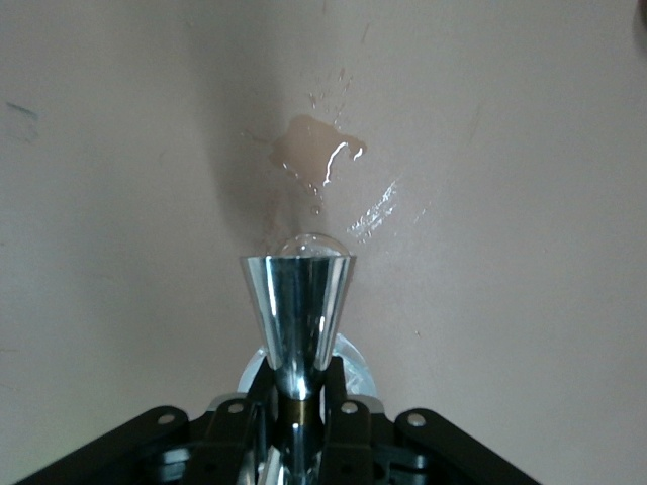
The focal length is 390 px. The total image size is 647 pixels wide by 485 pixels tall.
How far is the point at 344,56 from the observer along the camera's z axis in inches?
10.20

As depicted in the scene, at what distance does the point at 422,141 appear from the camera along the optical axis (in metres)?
0.29

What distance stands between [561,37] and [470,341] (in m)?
0.26

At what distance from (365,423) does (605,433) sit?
0.47 m

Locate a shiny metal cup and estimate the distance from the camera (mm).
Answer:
(297, 307), 121 mm

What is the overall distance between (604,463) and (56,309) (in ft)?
2.04

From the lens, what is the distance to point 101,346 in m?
0.38

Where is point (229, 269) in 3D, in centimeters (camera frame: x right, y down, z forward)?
(-8.3, 1.9, 33.6)

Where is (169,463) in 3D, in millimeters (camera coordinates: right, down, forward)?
(-43, 59, 106)

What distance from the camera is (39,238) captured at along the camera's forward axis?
0.32 meters

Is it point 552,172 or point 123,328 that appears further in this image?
point 123,328

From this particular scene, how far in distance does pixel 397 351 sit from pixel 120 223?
272mm

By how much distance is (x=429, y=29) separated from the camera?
0.25 meters

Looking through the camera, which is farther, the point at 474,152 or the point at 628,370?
the point at 628,370

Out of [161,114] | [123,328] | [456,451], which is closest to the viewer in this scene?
[456,451]

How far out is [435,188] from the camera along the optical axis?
303 millimetres

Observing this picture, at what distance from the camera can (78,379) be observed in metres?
0.40

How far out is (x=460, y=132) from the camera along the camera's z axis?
28.3cm
